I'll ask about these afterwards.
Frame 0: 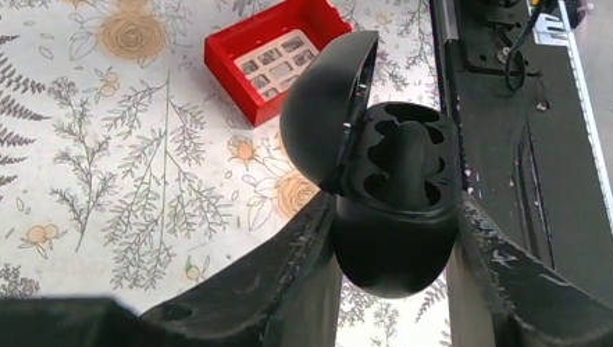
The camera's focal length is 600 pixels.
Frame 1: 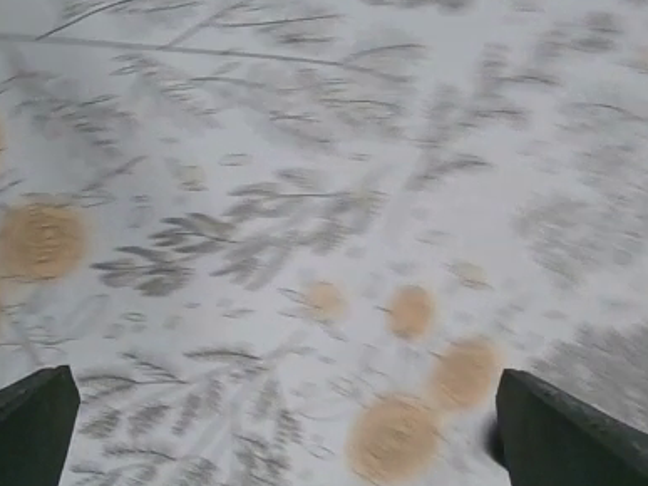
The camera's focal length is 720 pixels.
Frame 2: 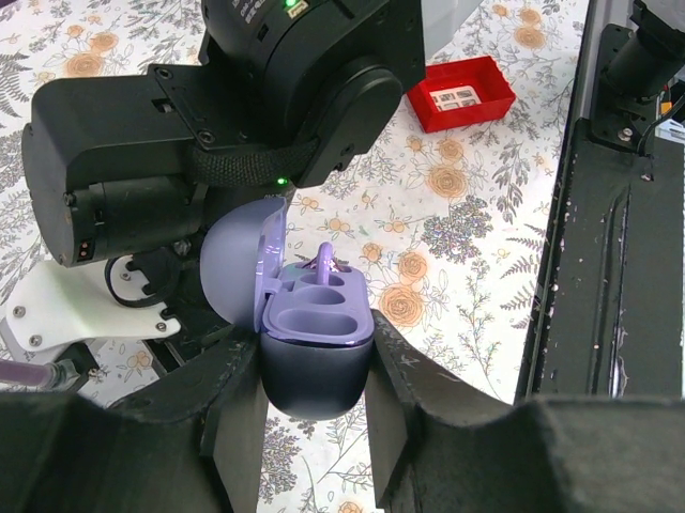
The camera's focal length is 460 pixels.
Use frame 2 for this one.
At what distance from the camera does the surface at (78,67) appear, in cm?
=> 49.1
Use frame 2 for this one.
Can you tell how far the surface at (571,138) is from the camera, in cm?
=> 53.2
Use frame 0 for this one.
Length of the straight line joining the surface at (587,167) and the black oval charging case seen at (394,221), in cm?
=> 42.1
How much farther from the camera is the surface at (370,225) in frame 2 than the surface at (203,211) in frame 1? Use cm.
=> 18.6
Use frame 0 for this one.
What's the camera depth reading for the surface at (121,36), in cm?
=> 44.9
